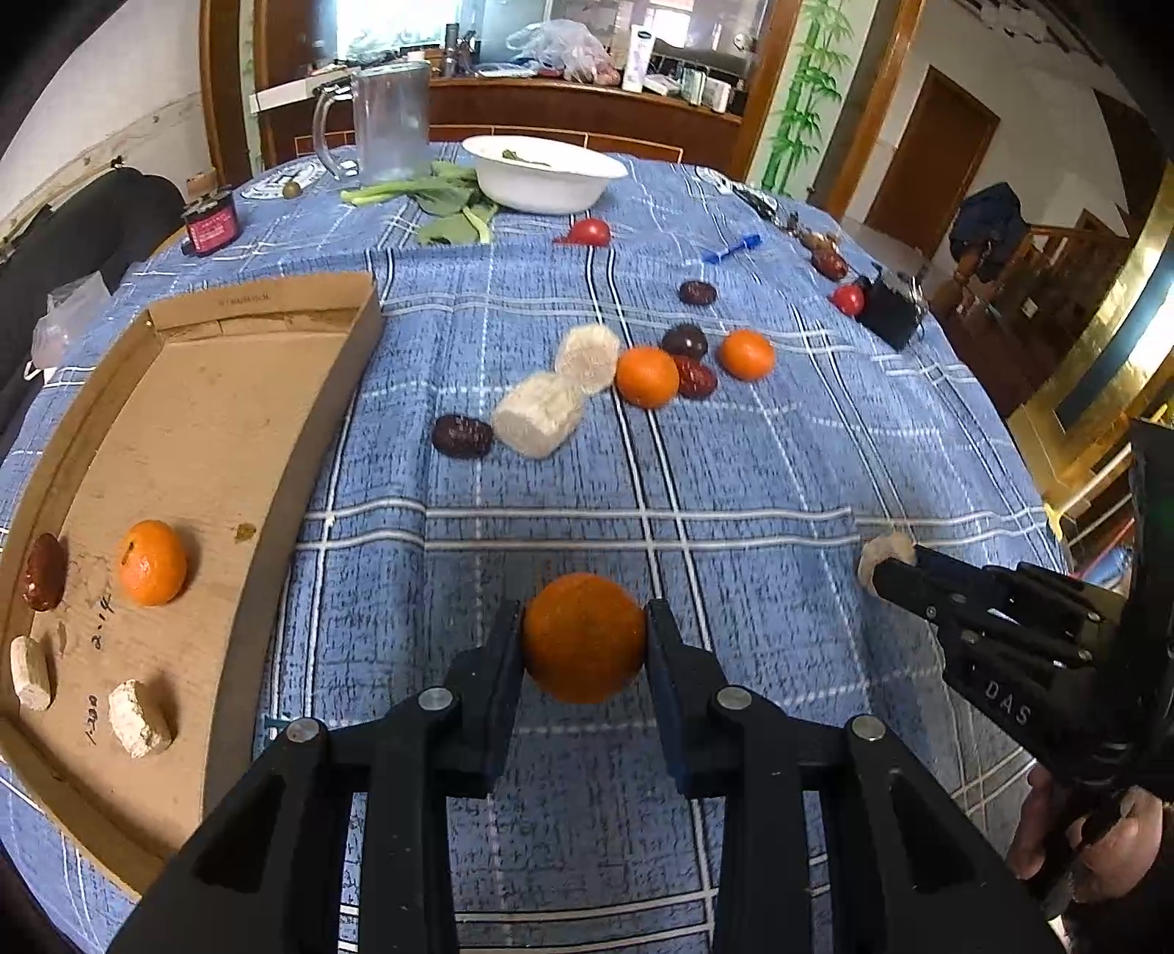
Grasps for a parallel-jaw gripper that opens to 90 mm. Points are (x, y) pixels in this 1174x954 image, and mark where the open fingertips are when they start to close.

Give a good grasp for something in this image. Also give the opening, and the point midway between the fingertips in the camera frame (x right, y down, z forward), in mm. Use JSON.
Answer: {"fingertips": [[494, 389], [593, 470]], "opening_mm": 64, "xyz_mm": [-20, -30, 200]}

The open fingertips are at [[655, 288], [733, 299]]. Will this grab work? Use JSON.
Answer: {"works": true}

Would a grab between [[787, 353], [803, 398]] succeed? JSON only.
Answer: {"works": false, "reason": "misses"}

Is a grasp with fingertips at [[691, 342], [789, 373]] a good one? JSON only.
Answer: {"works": false, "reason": "blocked"}

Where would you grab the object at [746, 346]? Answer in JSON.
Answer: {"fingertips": [[721, 335], [765, 396]]}

